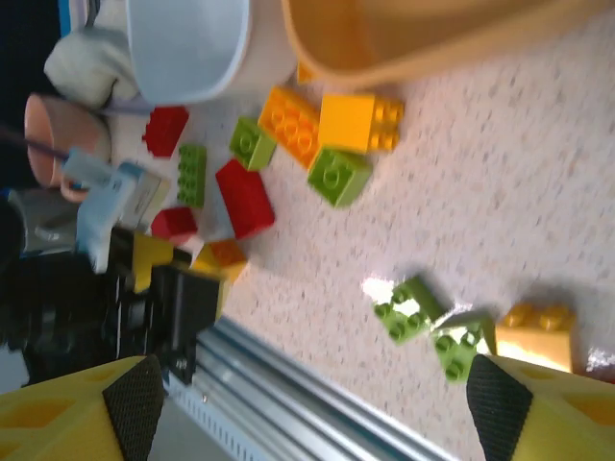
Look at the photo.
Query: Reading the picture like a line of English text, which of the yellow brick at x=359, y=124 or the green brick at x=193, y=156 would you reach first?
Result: the green brick
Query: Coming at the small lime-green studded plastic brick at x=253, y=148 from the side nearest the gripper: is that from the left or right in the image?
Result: right
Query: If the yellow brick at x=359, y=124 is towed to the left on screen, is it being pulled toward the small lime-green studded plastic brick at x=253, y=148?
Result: yes
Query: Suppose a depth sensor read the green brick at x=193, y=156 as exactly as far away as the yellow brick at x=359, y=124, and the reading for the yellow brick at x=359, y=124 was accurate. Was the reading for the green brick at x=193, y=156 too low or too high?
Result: too low
